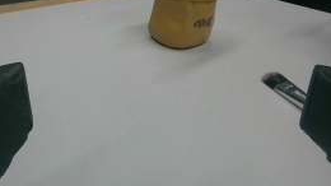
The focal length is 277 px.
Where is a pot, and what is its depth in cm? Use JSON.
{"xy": [183, 9], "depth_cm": 32.0}
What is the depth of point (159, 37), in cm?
34.5
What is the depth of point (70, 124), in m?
0.212
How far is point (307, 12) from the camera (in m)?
0.565
